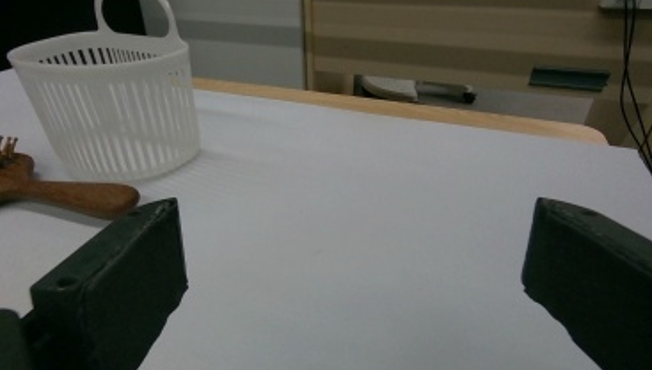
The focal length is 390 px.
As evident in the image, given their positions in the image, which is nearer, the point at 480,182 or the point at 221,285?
the point at 221,285

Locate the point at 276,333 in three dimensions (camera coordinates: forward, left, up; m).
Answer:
(0.189, 0.025, -0.073)

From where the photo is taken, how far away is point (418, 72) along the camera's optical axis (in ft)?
4.651

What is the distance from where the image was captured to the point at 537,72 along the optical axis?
4.175ft

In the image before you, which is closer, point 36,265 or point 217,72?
point 36,265

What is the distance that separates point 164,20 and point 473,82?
4.097 feet

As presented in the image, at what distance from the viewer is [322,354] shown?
0.179 meters

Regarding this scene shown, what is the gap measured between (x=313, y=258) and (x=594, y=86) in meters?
1.358

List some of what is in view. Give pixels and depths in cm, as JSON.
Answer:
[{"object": "basket", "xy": [109, 111], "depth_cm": 27.1}, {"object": "brush handle", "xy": [77, 194], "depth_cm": 26.2}]

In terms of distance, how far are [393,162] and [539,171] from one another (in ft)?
0.381

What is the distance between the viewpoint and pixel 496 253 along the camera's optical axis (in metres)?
0.236

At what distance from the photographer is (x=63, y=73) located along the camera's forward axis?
0.251 meters

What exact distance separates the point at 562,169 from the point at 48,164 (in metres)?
0.435

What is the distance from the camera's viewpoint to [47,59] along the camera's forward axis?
0.320 meters

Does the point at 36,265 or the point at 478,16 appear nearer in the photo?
the point at 36,265

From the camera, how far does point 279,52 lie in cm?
152.7

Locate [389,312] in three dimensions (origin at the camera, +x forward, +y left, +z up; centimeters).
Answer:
(20.0, -3.3, -6.6)

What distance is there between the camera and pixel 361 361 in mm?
176
